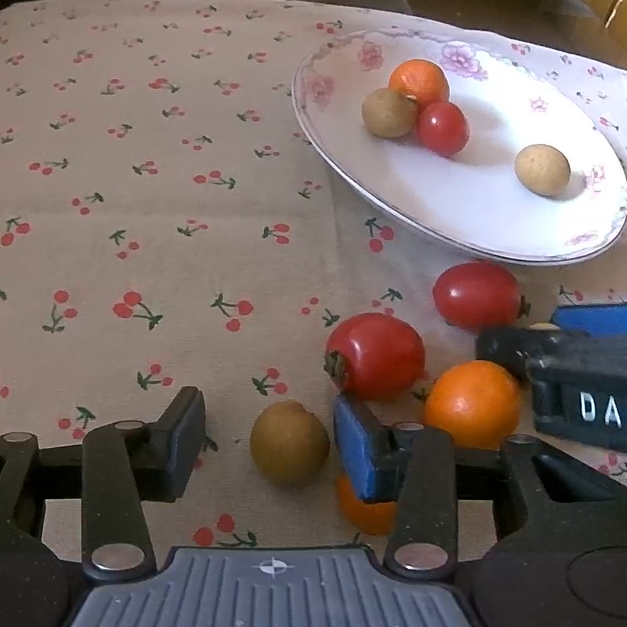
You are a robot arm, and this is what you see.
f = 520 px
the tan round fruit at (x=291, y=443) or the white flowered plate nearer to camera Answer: the tan round fruit
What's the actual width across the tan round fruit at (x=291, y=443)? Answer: 26 millimeters
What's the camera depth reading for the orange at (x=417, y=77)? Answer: 252 millimeters
